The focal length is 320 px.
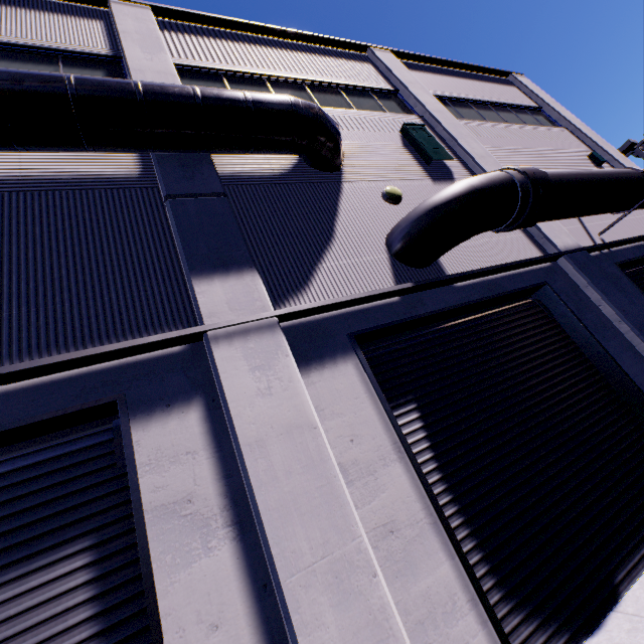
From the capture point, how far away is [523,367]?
588cm

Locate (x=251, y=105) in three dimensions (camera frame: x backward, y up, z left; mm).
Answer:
(-5477, 3688, 1207)

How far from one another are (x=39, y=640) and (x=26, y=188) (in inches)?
213

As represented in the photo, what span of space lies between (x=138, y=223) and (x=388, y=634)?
5.88 meters

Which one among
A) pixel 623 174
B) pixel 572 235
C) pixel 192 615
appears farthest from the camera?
pixel 572 235

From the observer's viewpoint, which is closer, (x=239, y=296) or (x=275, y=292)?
(x=239, y=296)

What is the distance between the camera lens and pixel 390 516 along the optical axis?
3680 mm

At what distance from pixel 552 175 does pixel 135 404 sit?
8.03 m

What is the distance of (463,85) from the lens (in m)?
12.8

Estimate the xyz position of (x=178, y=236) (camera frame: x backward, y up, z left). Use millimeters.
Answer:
(-4727, 1248, 2105)

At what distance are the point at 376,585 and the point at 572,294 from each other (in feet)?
23.1

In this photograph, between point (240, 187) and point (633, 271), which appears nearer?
point (240, 187)

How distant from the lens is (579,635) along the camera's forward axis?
3.81 meters

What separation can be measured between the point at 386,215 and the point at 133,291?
4929 mm

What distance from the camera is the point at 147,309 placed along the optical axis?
4.22 metres

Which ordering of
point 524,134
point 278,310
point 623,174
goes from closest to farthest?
point 278,310 < point 623,174 < point 524,134

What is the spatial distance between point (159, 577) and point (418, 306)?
4.85 m

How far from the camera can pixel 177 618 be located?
279 cm

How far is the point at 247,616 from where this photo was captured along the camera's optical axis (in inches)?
115

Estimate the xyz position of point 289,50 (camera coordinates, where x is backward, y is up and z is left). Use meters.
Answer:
(-9.95, 8.38, 1.01)

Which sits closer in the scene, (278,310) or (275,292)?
(278,310)

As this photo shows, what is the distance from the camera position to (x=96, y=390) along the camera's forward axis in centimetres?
356

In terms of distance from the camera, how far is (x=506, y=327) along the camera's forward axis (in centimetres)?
633
